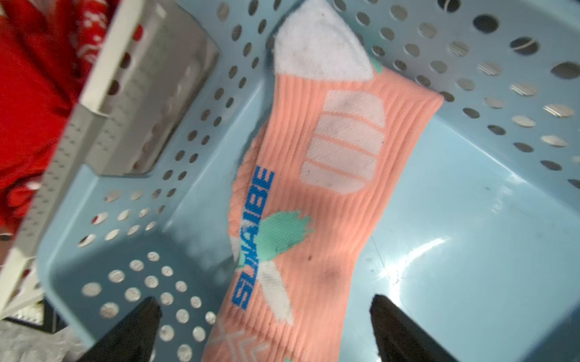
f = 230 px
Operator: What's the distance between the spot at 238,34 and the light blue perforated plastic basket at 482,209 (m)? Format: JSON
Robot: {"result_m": 0.18}
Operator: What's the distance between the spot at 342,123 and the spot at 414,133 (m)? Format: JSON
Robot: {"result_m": 0.04}
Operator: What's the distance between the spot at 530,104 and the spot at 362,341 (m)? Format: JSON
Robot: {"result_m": 0.16}
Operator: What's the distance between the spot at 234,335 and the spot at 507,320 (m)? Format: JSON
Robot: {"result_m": 0.17}
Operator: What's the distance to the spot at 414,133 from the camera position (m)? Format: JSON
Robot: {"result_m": 0.14}
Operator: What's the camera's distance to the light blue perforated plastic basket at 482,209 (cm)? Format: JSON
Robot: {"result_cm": 16}
